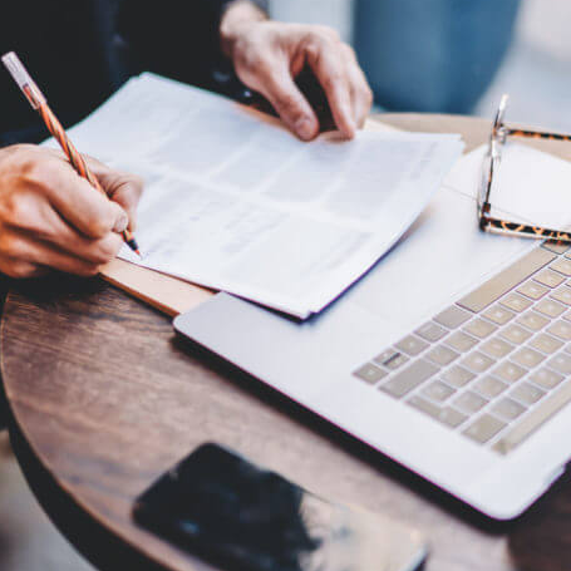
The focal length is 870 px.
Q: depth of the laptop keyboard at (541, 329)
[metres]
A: ~0.480 m
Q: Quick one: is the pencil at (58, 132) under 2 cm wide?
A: yep
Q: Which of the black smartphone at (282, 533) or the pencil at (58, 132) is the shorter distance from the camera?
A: the black smartphone
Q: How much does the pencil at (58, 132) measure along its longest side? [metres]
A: ~0.146 m
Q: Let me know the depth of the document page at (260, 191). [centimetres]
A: ~59.0 cm
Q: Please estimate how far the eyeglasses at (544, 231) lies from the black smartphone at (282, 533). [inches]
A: ~11.0 in
